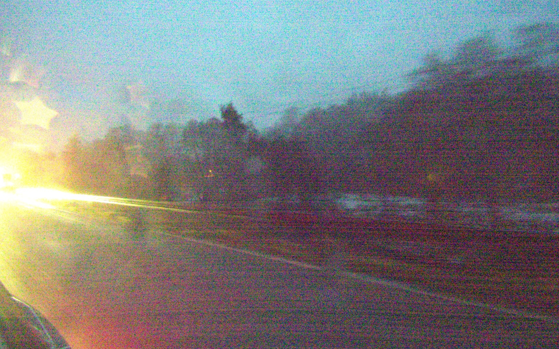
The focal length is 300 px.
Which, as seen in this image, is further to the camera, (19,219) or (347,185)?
(347,185)

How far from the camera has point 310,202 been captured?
3502cm

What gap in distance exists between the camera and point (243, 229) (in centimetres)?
3973

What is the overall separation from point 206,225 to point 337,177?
22.0 m

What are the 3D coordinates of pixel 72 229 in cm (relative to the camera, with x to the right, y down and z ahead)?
(-661, 169, 942)

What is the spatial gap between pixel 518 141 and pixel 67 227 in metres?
31.9

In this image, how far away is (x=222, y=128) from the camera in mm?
69774

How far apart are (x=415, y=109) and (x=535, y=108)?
10146 millimetres

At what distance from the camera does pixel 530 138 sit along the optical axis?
1081 inches

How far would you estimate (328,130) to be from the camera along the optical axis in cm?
4445

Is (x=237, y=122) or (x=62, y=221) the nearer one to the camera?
(x=62, y=221)

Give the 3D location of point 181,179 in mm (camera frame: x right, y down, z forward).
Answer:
(-24290, 1157, 73570)

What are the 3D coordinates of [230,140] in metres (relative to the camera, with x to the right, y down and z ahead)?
(-10.37, -7.10, 63.40)

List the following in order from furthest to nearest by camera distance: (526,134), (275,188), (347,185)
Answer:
(275,188), (347,185), (526,134)

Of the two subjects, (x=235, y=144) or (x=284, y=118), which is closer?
(x=284, y=118)

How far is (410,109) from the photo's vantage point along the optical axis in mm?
23425

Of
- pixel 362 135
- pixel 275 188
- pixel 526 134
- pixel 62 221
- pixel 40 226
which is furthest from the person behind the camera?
pixel 275 188

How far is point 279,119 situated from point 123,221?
33.2m

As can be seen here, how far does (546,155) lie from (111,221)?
91.7 feet

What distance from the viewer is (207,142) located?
67583mm

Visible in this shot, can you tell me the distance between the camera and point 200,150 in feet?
232

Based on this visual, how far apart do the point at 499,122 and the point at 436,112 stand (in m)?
4.73

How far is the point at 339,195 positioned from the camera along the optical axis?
125 feet
